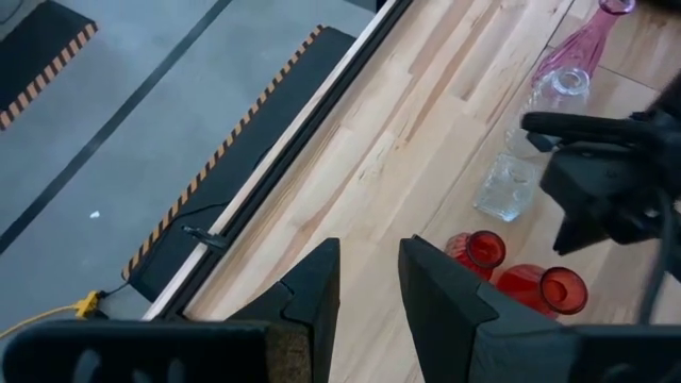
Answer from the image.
Q: Where is the red vase at (x=549, y=290) relative to my fingertips, in my own frame?
(1) left: 0.183 meters, down: 0.138 meters, forward: 0.174 meters
(2) right: 0.183 meters, down: 0.138 meters, forward: 0.174 meters
(3) right: 0.183 meters, up: 0.138 meters, forward: 0.174 meters
(4) left: 0.183 meters, up: 0.138 meters, forward: 0.174 meters
A: 2
